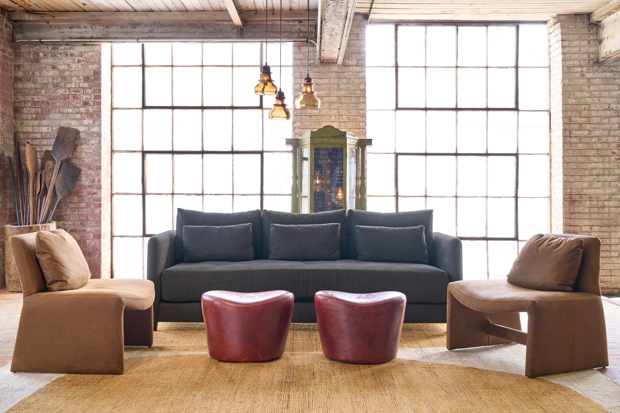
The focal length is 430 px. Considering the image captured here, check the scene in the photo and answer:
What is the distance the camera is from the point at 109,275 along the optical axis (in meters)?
5.85

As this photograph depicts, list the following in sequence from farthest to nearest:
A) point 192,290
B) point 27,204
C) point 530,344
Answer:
point 27,204
point 192,290
point 530,344

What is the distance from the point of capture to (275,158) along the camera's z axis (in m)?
5.80

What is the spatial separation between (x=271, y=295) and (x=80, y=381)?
3.98ft

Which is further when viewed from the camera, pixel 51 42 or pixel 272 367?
pixel 51 42

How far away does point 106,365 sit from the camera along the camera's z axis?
8.52 ft

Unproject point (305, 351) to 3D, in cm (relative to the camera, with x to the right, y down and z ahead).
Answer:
(-3, 103, 302)

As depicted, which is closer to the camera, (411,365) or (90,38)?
(411,365)

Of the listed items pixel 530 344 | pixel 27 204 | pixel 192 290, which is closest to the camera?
pixel 530 344

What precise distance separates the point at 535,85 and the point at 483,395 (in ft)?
15.8

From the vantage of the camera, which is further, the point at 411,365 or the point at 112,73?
the point at 112,73

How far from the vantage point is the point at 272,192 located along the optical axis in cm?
581

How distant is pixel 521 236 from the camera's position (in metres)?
5.77

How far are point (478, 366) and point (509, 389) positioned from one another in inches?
13.9

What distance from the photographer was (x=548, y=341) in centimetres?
256

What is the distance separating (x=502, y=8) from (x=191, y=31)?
12.8ft

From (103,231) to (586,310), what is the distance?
5.35 m

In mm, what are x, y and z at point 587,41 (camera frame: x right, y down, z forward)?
(3461, -2064, 5352)

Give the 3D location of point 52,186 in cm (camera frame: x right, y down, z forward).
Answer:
(-321, -25, 535)

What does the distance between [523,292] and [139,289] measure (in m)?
2.51

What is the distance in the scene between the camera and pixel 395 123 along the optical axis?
578 centimetres

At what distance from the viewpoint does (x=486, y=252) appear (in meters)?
5.82

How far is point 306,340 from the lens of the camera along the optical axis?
3.29 meters
